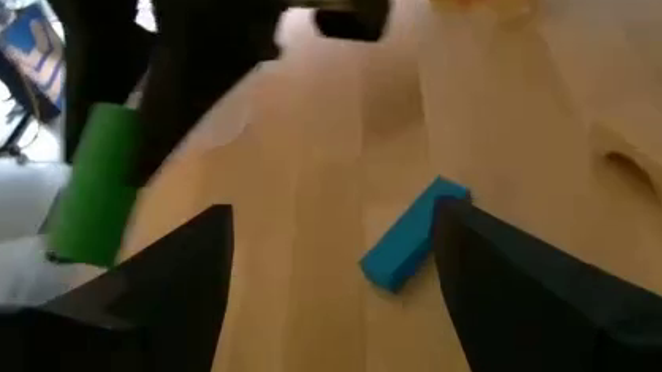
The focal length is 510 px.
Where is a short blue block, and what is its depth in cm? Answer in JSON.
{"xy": [409, 235], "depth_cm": 29.5}
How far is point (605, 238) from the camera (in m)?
0.262
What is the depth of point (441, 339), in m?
0.261
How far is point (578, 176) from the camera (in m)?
0.293
